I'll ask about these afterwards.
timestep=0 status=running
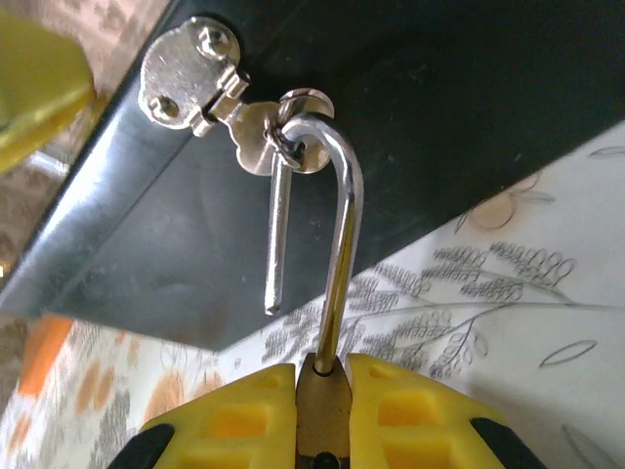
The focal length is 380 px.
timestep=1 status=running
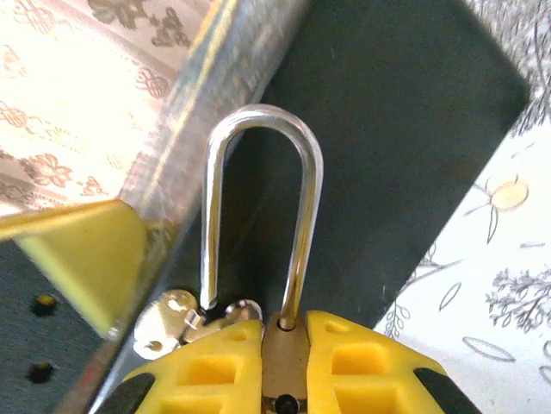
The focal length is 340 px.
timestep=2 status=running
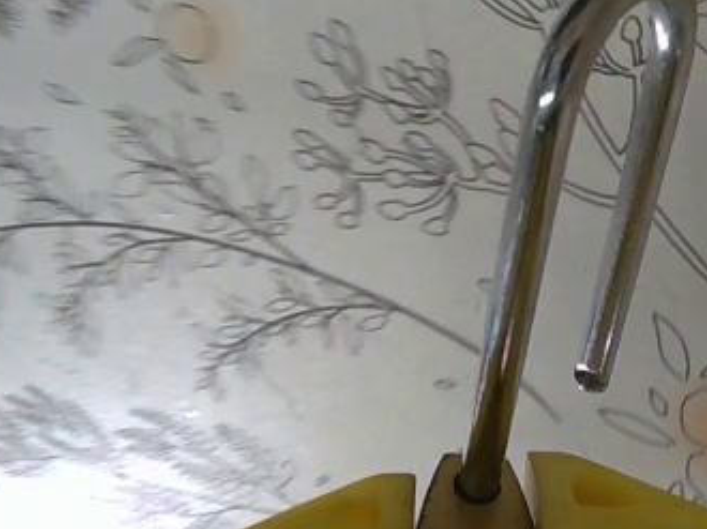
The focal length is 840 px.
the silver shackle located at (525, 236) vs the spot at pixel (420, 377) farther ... The spot at pixel (420, 377).
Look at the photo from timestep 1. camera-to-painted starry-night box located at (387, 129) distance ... 0.097 m.
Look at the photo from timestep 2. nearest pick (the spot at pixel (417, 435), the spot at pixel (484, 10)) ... The spot at pixel (484, 10).
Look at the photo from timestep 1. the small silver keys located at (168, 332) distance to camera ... 0.089 m.
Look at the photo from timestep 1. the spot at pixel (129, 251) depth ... 0.106 m.
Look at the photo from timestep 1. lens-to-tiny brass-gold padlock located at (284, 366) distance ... 0.074 m.
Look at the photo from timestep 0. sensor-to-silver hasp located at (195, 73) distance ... 0.069 m.
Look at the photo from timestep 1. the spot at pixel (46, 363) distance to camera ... 0.086 m.
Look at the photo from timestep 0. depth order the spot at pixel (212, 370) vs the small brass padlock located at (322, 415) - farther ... The spot at pixel (212, 370).
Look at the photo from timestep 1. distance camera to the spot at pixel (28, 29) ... 0.377 m.
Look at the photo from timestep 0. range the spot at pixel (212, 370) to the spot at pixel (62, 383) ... 0.275 m.
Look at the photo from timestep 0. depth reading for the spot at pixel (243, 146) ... 0.079 m.
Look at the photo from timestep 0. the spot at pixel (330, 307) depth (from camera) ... 0.084 m.
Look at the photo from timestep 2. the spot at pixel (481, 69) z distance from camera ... 0.106 m.
